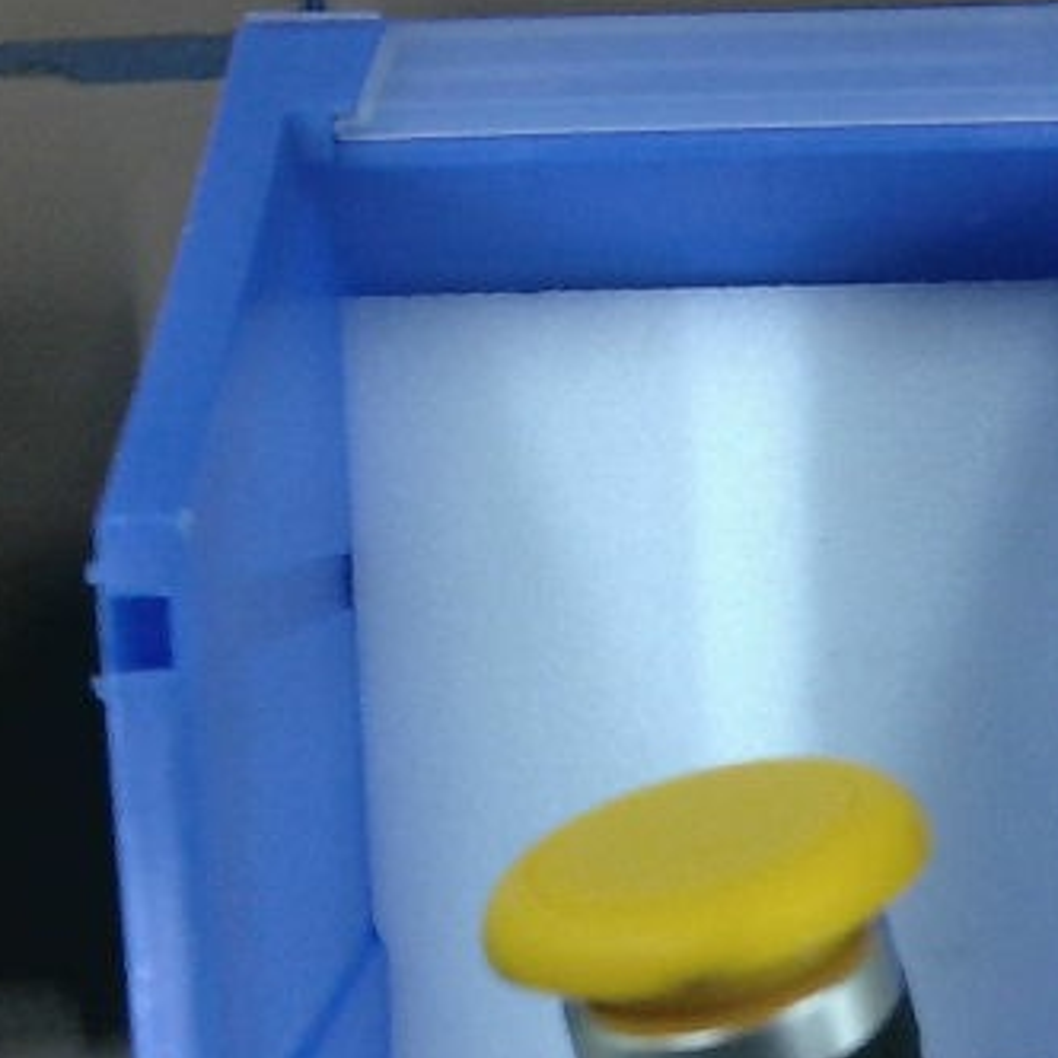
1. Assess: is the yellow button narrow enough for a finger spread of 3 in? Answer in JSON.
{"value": true}
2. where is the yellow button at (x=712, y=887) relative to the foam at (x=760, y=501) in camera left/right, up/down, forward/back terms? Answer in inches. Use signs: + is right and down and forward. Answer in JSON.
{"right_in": -0.5, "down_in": 2.0, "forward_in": -6.9}
